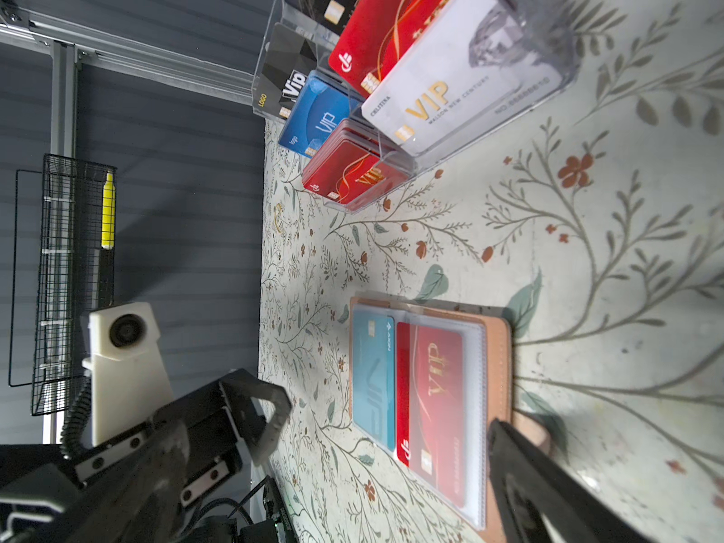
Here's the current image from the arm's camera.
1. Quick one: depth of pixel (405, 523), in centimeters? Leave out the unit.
22.4
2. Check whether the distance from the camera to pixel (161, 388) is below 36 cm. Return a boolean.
True
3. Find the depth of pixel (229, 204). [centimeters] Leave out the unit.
69.0
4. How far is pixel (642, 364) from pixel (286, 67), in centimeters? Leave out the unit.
24.5
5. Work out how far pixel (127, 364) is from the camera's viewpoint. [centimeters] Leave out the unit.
20.0
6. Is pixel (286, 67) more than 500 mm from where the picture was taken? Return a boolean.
False
